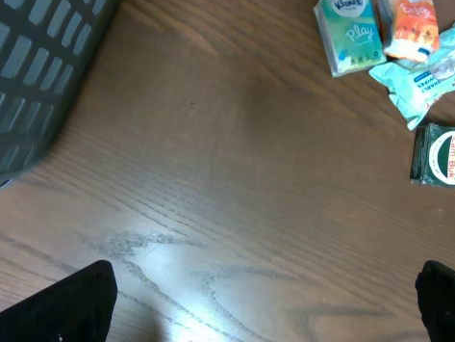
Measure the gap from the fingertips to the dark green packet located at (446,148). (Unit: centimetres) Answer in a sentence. The Euclidean distance from the gripper fingertips to the dark green packet located at (446,148) is 30.1 cm.
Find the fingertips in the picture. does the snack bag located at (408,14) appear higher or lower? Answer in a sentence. The snack bag located at (408,14) is higher in the picture.
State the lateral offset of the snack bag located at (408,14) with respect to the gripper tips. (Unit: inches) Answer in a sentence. The lateral shift required before the jaws line up with the snack bag located at (408,14) is 5.3 in right.
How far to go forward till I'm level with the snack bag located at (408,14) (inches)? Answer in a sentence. Projected onto the approach axis, the distance from the fingertips to the snack bag located at (408,14) comes to 9.9 in.
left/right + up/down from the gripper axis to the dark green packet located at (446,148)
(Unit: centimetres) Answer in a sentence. It's 19.0 cm right and 5.1 cm down in the gripper's frame.
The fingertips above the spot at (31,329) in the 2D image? Yes.
